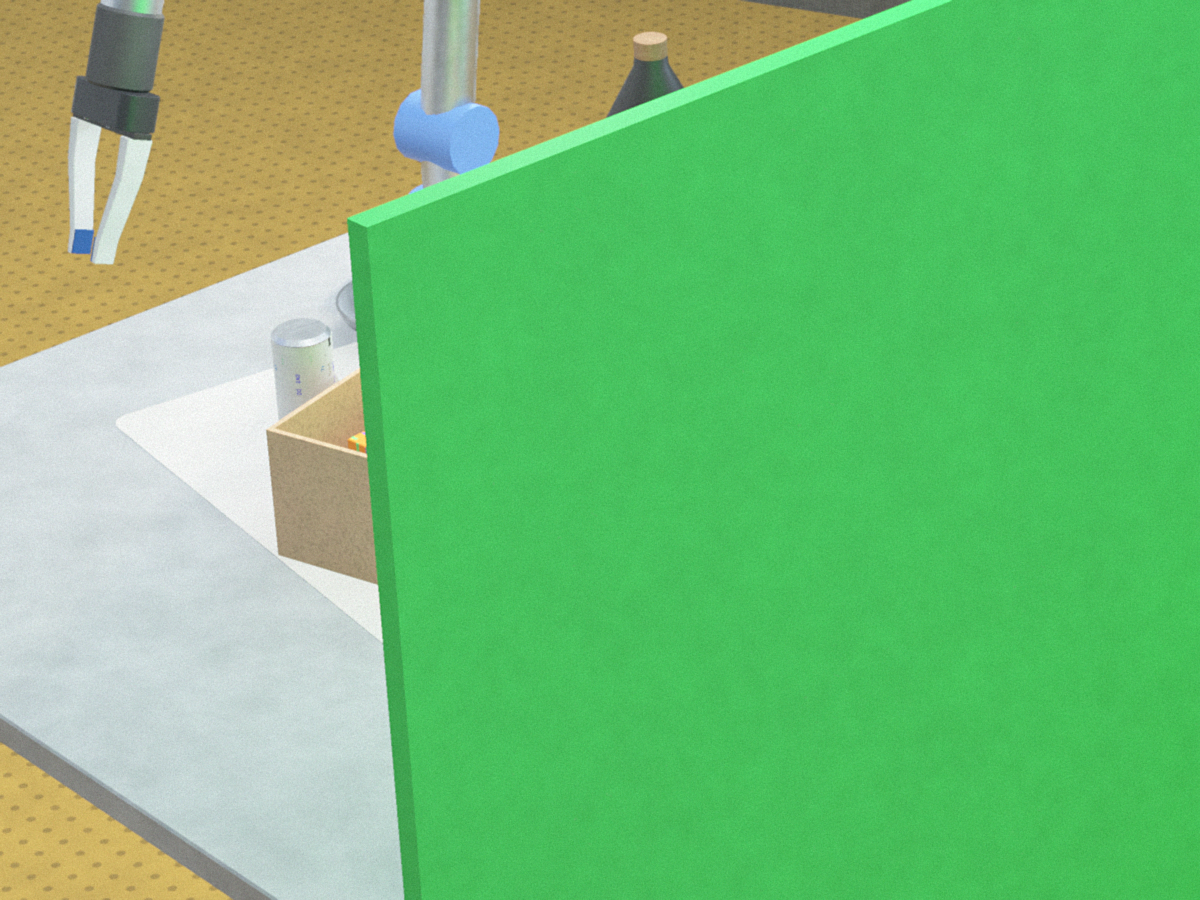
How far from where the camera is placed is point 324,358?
3.163m

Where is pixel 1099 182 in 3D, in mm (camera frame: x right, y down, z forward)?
(370, -198, 2703)

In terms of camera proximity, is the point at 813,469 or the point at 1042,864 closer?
the point at 813,469

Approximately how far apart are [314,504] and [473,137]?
2.217 ft

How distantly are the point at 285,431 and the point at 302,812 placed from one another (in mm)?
426

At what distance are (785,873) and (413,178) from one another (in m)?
3.089

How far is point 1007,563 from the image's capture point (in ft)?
9.118

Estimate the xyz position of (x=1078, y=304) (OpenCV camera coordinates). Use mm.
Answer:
(358, -109, 2734)

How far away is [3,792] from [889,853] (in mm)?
1647

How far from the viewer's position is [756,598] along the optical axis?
2.592 m

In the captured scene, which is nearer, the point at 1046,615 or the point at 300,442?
the point at 1046,615

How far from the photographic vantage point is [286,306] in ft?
11.579

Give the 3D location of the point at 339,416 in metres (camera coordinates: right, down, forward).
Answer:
(-0.222, -0.029, 3.111)

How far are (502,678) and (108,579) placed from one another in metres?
0.718

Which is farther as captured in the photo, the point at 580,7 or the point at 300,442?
the point at 580,7

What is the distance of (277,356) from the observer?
3.162m

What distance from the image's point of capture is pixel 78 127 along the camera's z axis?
3.299 metres

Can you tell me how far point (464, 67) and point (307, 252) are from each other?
9.67 inches

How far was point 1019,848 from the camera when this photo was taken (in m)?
2.913

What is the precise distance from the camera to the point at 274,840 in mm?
2707

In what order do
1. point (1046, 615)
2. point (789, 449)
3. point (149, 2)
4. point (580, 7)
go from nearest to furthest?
point (789, 449) < point (1046, 615) < point (149, 2) < point (580, 7)

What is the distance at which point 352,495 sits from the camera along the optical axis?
3.009 metres

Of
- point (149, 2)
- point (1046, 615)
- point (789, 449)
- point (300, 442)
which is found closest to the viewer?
point (789, 449)
